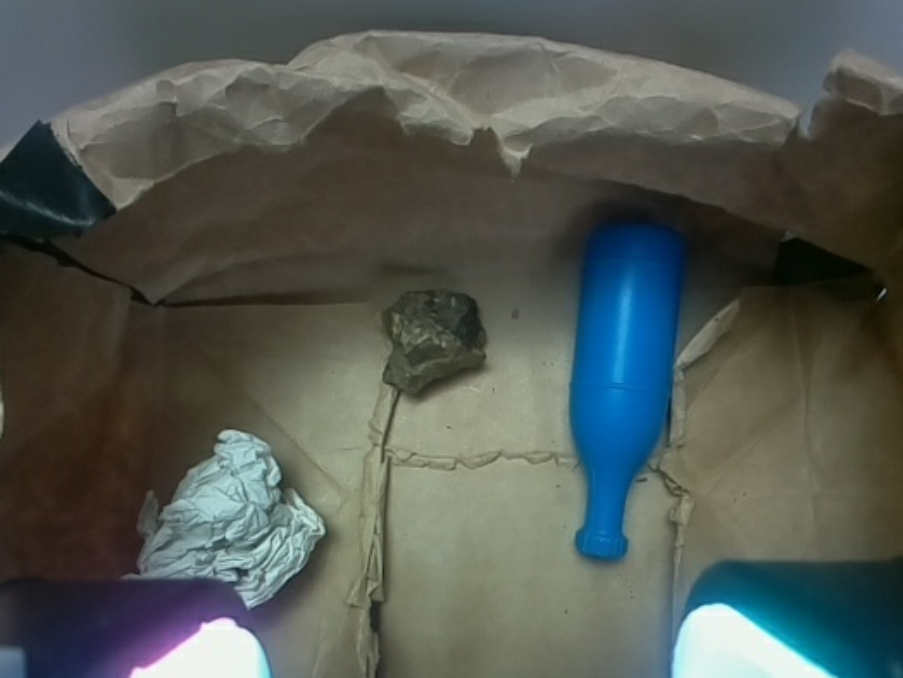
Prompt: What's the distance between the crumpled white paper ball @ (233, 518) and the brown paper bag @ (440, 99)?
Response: 12.9cm

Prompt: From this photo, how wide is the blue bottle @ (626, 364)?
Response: 3.2cm

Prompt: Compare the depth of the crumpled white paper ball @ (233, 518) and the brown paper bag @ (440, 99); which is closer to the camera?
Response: the brown paper bag

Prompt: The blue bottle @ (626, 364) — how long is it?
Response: 11.2cm

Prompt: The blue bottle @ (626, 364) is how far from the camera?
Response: 18.3cm

